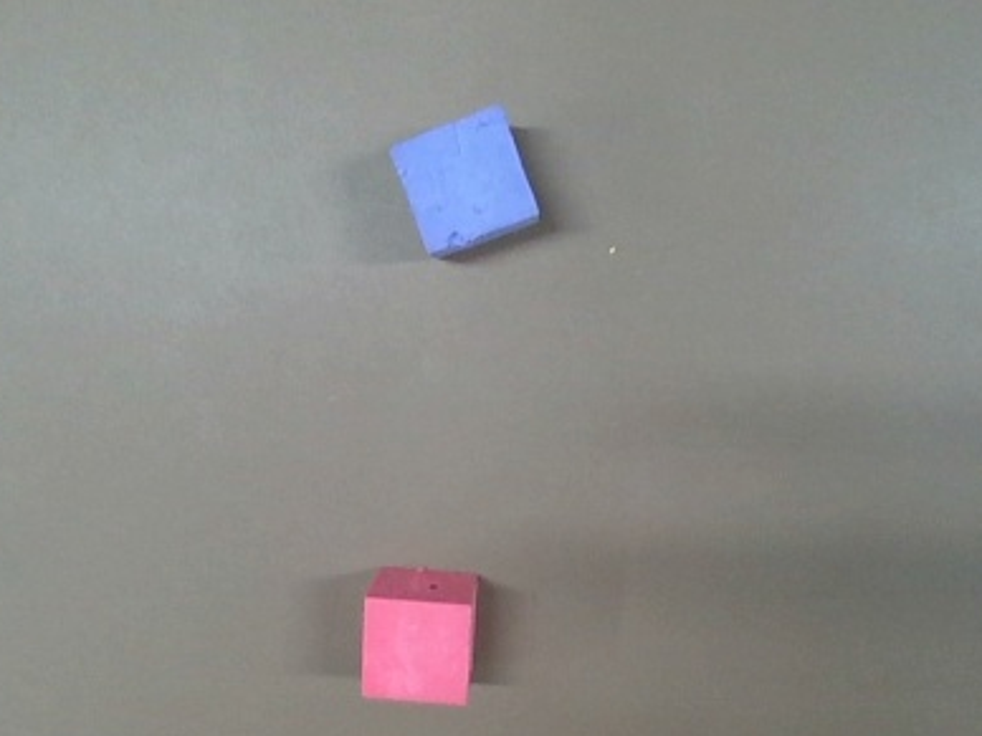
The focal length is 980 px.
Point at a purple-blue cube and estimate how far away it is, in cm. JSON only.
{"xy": [461, 170], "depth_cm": 49.9}
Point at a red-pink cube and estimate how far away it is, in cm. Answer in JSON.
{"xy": [416, 608], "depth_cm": 53.8}
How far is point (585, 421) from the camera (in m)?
0.574
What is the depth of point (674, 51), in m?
0.538
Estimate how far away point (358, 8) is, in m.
0.545
